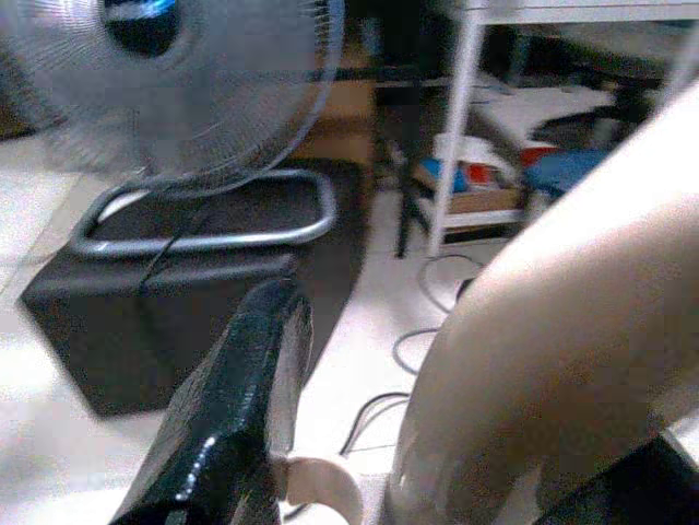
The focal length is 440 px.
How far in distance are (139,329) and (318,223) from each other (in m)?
0.312

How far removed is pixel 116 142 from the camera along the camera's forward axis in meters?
0.593

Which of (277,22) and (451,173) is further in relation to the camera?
(451,173)

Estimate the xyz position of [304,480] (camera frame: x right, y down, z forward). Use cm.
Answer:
(-0.8, 4.0, 7.8)

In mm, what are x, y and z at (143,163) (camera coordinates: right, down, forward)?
(-291, -129, 613)

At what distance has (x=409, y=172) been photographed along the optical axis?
3.295 ft

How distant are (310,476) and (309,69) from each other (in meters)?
0.569

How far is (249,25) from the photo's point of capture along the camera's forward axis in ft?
1.752

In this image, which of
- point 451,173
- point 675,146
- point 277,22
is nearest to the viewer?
point 675,146

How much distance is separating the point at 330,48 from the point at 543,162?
1.822 feet

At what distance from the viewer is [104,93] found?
559mm

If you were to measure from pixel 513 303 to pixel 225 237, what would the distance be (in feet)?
2.068

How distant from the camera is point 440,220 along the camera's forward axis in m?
1.071

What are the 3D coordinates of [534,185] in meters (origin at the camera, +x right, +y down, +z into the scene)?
(0.382, -0.147, 0.919)

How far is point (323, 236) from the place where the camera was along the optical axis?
2.398 ft

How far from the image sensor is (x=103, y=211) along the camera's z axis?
2.436 feet

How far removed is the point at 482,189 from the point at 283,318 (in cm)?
111.5

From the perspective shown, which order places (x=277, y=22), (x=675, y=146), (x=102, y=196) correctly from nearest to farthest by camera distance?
(x=675, y=146), (x=277, y=22), (x=102, y=196)

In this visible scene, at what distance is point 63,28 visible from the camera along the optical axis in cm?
53.0

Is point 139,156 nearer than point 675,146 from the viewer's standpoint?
No

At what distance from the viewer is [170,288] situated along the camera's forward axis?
2.051 feet

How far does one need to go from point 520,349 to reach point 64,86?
67.1 cm

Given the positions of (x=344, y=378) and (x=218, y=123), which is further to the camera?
(x=344, y=378)
